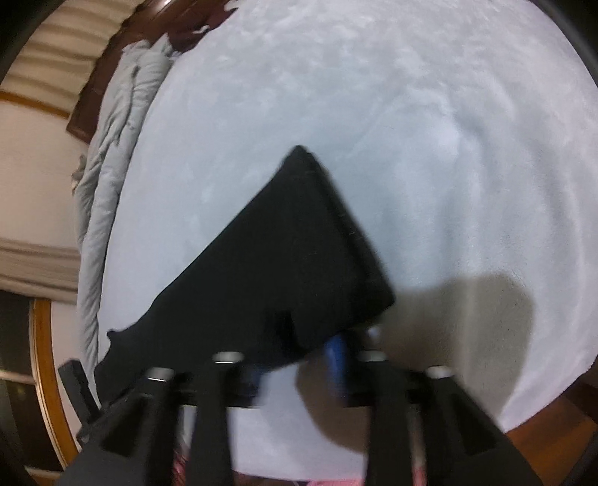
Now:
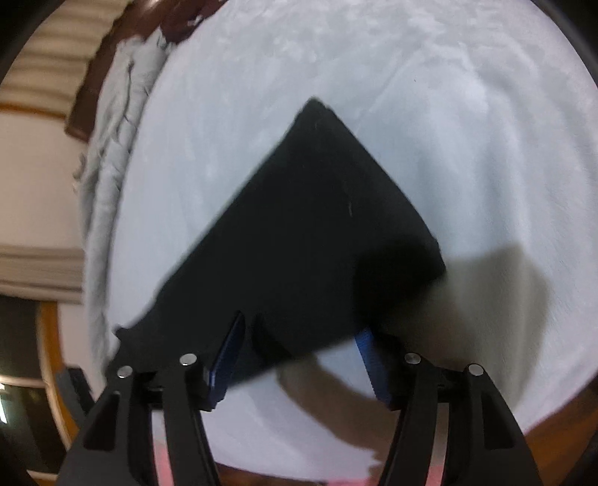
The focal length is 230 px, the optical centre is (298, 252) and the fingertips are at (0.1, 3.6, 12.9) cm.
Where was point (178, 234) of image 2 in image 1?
[173, 249]
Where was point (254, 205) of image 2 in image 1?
[245, 233]
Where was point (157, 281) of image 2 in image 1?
[152, 290]
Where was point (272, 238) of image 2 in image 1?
[260, 264]
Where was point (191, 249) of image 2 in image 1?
[187, 266]
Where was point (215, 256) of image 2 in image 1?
[209, 274]
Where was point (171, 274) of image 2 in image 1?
[166, 285]
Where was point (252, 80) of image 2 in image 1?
[249, 109]
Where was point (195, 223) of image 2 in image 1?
[191, 243]
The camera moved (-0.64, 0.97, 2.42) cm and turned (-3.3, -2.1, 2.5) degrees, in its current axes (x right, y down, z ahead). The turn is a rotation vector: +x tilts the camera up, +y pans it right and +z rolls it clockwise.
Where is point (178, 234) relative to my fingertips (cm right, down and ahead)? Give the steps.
In image 1: (173, 249)
Lens distortion: too large to triangulate
Estimated depth ≈ 25.0 cm
Right of the camera ≈ -14.6 cm
Down from the camera ≈ -2.3 cm
Offset = (right, down, depth) − fingertips = (-14.6, -2.3, 25.0) − (0.1, 3.6, 12.9) = (-14.7, -5.9, 12.1) cm
If I closed now, would that point be between the fingertips? no
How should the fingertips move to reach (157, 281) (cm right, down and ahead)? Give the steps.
In image 1: (152, 290)
Lens distortion: too large to triangulate
Estimated depth ≈ 28.9 cm
Right of the camera ≈ -20.6 cm
Down from the camera ≈ 4.2 cm
Offset = (right, down, depth) − fingertips = (-20.6, 4.2, 28.9) − (0.1, 3.6, 12.9) = (-20.7, 0.6, 16.0) cm
If I closed now, would that point be between the fingertips? no
